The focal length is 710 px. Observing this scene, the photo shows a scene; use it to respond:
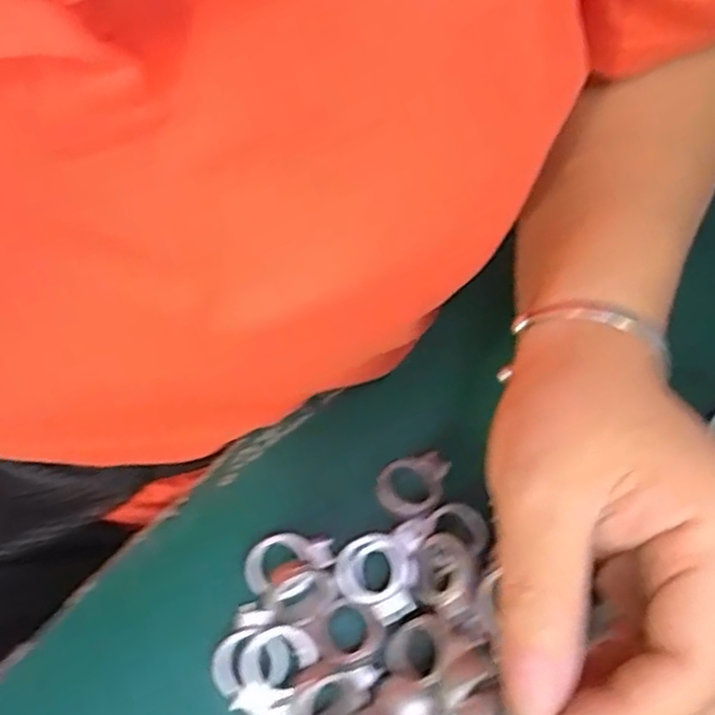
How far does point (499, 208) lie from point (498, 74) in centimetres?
5.1

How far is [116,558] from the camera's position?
30.3cm

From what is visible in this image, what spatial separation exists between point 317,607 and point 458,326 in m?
0.14

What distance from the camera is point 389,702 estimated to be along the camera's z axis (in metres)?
0.27

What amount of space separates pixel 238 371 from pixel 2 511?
170 millimetres

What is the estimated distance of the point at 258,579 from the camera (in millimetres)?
291

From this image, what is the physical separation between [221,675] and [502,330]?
19.1 centimetres

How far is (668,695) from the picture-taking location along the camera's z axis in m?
0.16

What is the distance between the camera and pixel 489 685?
0.25 m

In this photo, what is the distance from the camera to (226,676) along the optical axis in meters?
0.28

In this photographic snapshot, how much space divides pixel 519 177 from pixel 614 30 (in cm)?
6.0

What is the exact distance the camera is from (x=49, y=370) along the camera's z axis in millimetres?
217

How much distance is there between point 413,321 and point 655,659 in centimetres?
14.3

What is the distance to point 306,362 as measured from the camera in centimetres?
26.7

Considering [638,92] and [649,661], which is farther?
[638,92]

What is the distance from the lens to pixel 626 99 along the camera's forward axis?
25.6cm

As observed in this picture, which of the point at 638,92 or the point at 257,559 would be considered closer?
the point at 638,92

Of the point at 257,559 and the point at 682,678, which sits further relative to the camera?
the point at 257,559

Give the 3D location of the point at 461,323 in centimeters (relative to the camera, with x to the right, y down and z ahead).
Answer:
(5.0, -1.6, 34.3)

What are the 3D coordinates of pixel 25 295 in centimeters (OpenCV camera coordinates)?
(-9.0, -1.7, 19.3)

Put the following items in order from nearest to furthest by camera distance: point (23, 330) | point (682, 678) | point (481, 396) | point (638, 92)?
1. point (682, 678)
2. point (23, 330)
3. point (638, 92)
4. point (481, 396)

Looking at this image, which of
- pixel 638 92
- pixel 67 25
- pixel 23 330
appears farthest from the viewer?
pixel 638 92

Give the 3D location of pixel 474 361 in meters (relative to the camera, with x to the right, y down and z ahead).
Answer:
(0.055, 0.002, 0.335)
